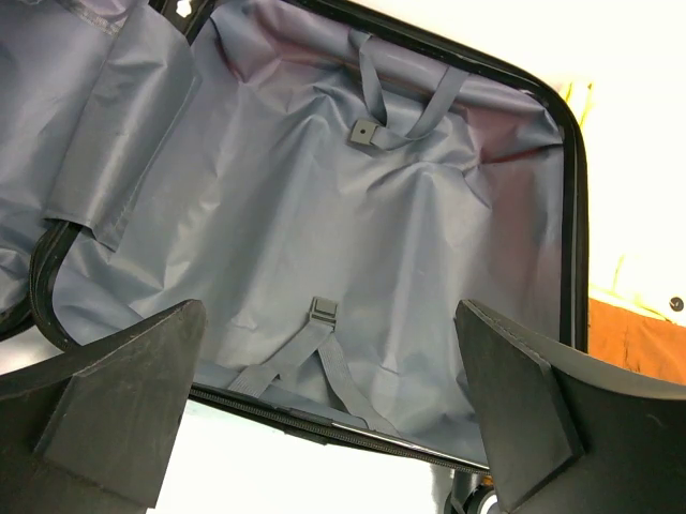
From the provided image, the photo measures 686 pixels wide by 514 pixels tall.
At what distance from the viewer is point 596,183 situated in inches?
22.26

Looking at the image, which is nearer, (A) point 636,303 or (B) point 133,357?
(B) point 133,357

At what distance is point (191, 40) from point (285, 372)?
315 millimetres

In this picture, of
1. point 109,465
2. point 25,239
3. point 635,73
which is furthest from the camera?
point 635,73

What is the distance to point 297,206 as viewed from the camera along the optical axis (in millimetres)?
437

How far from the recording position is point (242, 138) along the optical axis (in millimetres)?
466

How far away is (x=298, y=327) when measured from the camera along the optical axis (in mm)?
390

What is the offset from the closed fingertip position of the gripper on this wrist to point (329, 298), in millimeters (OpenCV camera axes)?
(-10, 18, 263)

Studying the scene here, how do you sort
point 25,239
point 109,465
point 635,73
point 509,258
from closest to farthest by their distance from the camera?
point 109,465, point 25,239, point 509,258, point 635,73

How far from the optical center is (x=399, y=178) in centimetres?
47.2

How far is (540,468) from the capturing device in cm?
8.7

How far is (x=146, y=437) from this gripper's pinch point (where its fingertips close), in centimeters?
6.9

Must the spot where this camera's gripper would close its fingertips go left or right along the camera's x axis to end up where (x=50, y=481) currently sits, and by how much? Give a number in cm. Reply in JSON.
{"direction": "left", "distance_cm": 4.7}

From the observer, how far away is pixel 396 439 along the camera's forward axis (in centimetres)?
27.9

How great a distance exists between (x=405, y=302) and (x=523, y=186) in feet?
0.600

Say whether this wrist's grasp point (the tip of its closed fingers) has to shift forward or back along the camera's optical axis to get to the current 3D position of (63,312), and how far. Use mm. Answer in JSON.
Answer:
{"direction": "forward", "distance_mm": 135}

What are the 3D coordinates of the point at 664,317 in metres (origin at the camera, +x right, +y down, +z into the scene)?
(0.374, 0.064, 0.486)

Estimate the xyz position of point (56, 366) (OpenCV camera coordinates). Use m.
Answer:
(-0.061, 0.022, 0.087)

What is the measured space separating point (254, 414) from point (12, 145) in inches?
10.42

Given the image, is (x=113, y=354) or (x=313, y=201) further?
(x=313, y=201)

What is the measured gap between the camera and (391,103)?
48.0 centimetres

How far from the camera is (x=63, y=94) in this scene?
12.67 inches

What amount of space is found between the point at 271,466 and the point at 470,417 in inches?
7.29

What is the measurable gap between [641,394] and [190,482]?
0.371 m

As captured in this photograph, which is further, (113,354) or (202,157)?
(202,157)

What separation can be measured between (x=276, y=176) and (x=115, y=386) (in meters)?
0.373

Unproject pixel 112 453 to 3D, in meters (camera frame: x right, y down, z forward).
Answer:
(-0.053, 0.043, 0.093)
